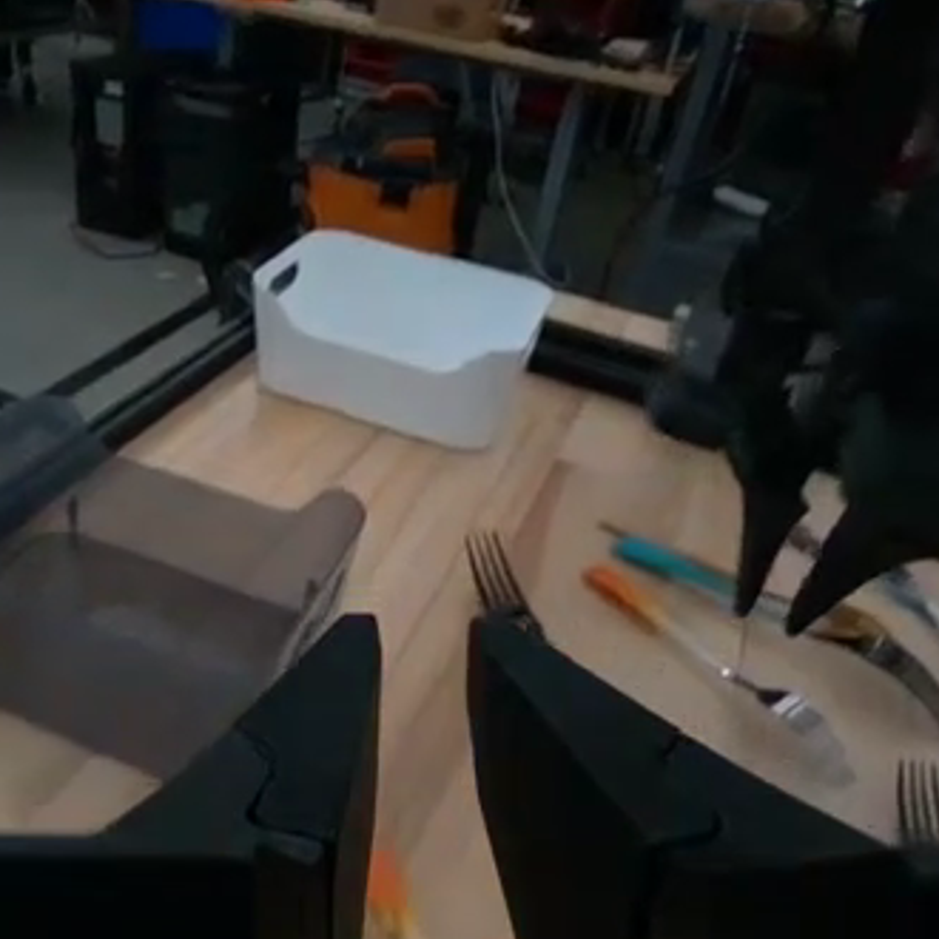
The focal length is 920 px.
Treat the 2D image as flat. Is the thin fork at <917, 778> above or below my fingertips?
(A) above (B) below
B

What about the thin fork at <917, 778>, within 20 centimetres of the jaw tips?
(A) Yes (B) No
B

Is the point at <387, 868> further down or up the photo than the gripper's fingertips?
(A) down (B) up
A

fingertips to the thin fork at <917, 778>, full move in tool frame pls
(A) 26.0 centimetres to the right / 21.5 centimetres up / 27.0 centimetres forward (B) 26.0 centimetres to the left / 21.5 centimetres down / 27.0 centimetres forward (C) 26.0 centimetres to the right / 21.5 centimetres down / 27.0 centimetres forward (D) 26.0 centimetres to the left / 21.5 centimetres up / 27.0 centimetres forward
C

